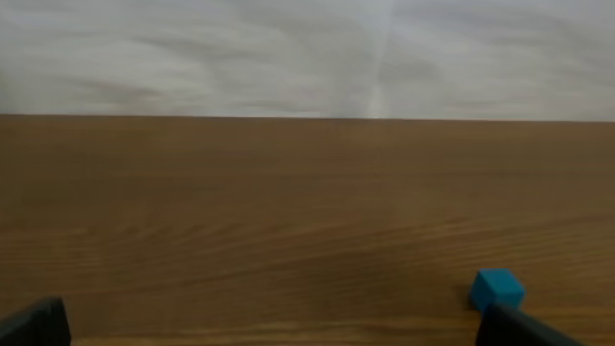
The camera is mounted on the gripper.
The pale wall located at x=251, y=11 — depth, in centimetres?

56.6

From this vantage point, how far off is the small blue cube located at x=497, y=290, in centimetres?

33.8

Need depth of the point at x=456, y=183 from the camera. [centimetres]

52.9

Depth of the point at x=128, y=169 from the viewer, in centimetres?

47.2

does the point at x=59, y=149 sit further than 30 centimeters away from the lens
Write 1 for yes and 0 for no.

1

